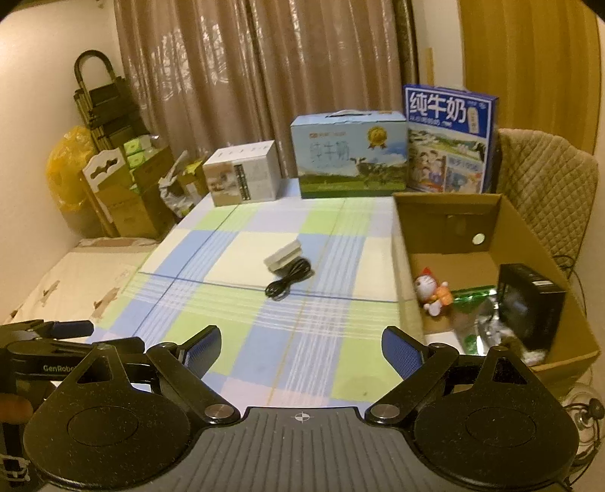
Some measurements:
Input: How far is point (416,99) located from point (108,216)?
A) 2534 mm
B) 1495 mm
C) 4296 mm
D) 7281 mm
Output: B
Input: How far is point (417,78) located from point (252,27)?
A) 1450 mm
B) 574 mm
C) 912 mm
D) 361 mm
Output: C
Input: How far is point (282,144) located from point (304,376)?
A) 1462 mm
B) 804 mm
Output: A
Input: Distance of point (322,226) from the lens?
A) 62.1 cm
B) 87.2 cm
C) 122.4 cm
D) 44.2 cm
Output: A
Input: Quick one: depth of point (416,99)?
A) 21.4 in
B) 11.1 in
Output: A
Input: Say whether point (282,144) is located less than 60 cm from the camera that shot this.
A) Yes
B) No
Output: B
